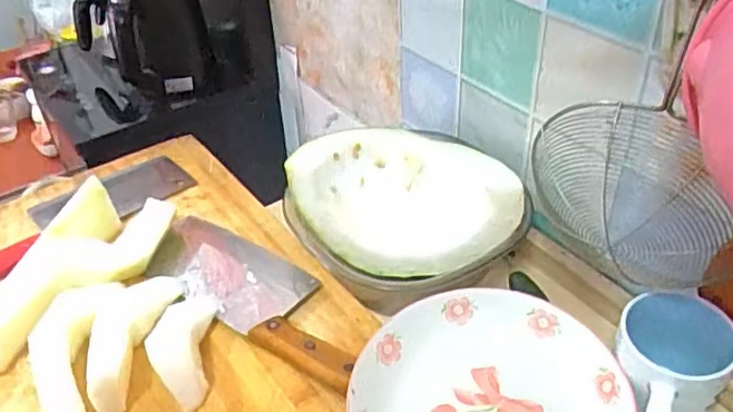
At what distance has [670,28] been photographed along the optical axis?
0.43 meters

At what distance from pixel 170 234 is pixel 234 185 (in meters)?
0.11

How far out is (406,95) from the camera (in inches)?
29.33

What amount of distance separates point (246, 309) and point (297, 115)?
42.7 centimetres

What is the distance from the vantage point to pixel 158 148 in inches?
30.83

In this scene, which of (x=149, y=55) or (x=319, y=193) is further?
(x=149, y=55)

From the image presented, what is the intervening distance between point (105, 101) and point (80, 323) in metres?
0.62

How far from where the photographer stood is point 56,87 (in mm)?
1076

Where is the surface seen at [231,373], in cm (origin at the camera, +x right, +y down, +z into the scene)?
(-11.2, 13.9, 53.9)

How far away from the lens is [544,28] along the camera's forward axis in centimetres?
54.3

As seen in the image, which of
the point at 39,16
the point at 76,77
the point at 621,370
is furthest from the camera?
the point at 39,16

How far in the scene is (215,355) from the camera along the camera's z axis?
1.802 ft

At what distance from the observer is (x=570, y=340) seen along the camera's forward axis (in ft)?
1.67

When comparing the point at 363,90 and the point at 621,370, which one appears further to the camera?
the point at 363,90

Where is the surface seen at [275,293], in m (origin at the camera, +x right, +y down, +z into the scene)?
(-0.084, 0.081, 0.598)

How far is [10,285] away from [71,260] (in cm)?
6.8

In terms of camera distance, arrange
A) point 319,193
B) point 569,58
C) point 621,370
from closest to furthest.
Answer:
point 621,370 → point 569,58 → point 319,193

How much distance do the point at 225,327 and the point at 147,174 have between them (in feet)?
0.87

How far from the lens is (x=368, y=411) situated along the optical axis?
482 millimetres

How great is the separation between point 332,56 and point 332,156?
0.993 ft

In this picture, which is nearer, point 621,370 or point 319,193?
point 621,370

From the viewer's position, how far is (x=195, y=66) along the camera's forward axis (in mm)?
944

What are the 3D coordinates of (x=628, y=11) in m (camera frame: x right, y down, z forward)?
(0.193, -0.143, 0.477)
